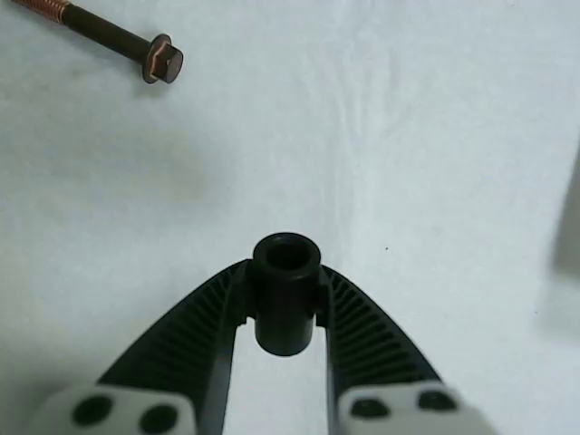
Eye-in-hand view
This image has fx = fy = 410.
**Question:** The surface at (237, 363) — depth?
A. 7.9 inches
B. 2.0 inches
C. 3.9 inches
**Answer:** A

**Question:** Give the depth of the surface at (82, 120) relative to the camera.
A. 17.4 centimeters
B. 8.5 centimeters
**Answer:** A

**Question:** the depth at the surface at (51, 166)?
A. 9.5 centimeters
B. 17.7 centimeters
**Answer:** B

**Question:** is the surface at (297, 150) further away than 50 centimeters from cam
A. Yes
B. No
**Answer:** B

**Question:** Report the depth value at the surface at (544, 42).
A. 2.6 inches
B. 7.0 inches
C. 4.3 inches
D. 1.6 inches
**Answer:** B

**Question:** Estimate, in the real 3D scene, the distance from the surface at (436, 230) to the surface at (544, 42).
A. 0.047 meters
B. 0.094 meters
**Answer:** B

